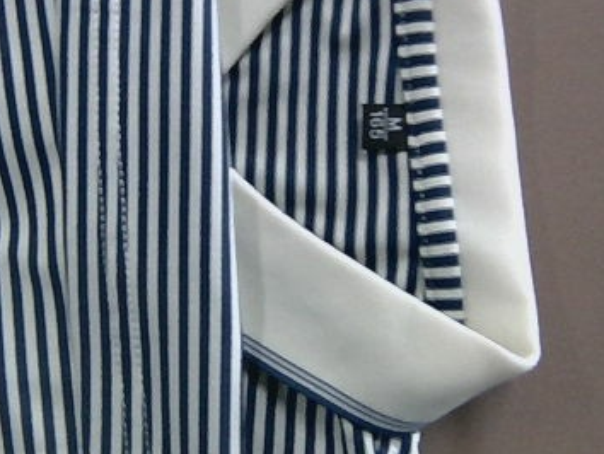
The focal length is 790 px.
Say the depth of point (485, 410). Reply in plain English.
I'd estimate 23.8cm.
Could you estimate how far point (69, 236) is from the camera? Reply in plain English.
About 22.5cm from the camera.
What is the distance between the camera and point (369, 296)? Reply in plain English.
Roughly 22.8cm.
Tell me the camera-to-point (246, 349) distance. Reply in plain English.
Close to 22.9cm.
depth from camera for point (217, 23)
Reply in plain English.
It's 23.3cm away.
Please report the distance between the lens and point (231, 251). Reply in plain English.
I'd say 22.4cm.
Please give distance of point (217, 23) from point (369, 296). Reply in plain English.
roughly 9.2cm
